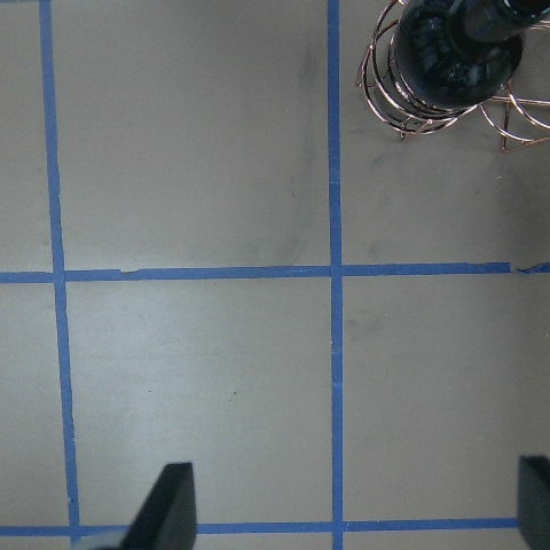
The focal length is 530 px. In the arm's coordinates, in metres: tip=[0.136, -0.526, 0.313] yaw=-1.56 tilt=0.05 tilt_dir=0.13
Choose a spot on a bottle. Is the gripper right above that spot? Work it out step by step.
Bottle: at (456, 48)
Where the gripper would land: (330, 324)
Error right in the picture ≈ 0.063 m
Error up in the picture ≈ 0.168 m
Picture right, in the arm's axes = (cos(yaw), sin(yaw)) = (cos(-1.56), sin(-1.56)) = (0.011, -1.000)
Picture up, in the arm's axes = (-sin(yaw), cos(yaw)) = (1.000, 0.011)
Move = error right × picture right + error up × picture up = 0.063 × (0.011, -1.000) + 0.168 × (1.000, 0.011) = (0.169, -0.061) m
New position = tip + move = (0.136, -0.526) + (0.169, -0.061) = (0.305, -0.587) m
Distance to move = √(0.169² + (-0.061)²) = 0.180 m
Lined up (within 0.02 m)? 0.180 ≥ 0.02, so no
